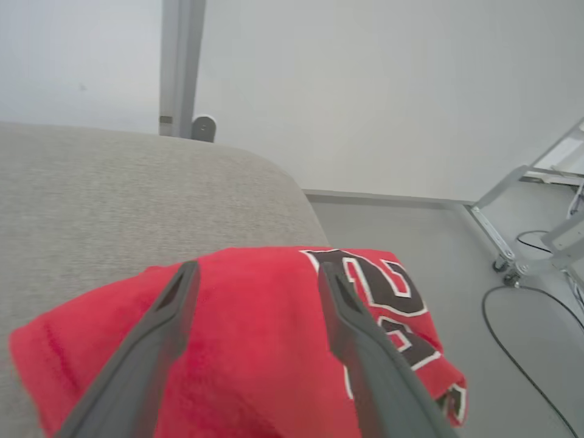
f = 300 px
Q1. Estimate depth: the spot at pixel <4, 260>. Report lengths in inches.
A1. Estimated at 6.6 in.

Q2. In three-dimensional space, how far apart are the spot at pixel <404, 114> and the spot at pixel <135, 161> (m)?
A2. My estimate is 0.576 m.

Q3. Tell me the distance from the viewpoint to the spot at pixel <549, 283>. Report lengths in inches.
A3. The camera is 38.2 in from the spot at pixel <549, 283>.

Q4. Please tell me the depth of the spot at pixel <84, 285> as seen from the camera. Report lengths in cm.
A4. Roughly 18.0 cm from the viewpoint.

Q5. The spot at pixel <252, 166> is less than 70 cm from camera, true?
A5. Yes

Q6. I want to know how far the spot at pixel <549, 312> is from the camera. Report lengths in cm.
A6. The depth is 88.7 cm.

